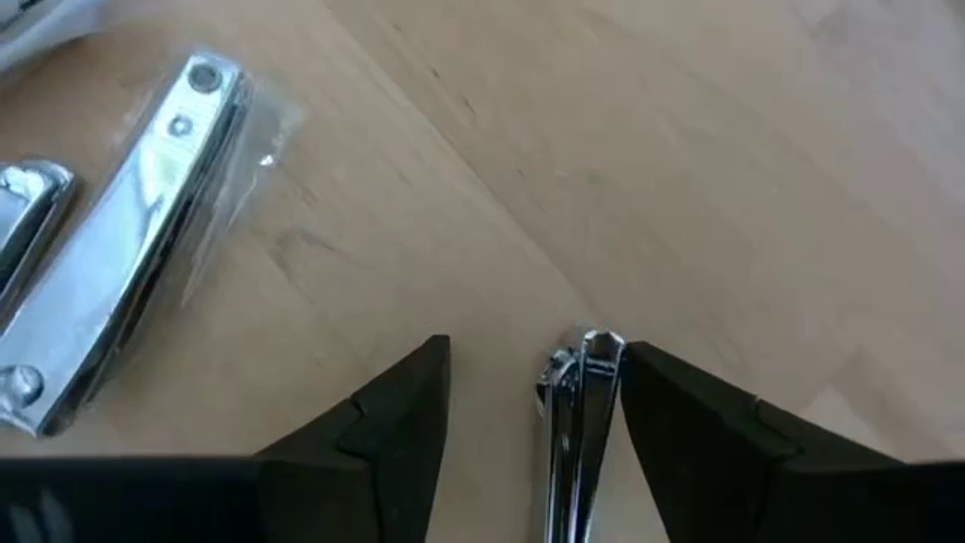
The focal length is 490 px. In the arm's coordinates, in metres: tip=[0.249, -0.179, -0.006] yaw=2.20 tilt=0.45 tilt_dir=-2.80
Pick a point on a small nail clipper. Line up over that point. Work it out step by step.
Small nail clipper: pixel (581, 415)
Spot straight below the gripper: (532, 359)
Offset right in the picture ≈ 0.009 m
Offset up in the picture ≈ -0.011 m
Picture right, in the arm's axes = (cos(yaw), sin(yaw)) = (cos(2.20), sin(2.20)) = (-0.589, 0.808)
Picture up, in the arm's axes = (-sin(yaw), cos(yaw)) = (-0.808, -0.589)
Move = offset right × picture right + offset up × picture up = 0.009 × (-0.589, 0.808) + (-0.011) × (-0.808, -0.589) = (0.004, 0.014) m
Goal = tip + move = (0.249, -0.179) + (0.004, 0.014) = (0.253, -0.165) m
Distance to move = √(0.004² + 0.014²) = 0.015 m
Lined up before moving (within 0.02 m)? 0.015 < 0.02, so yes
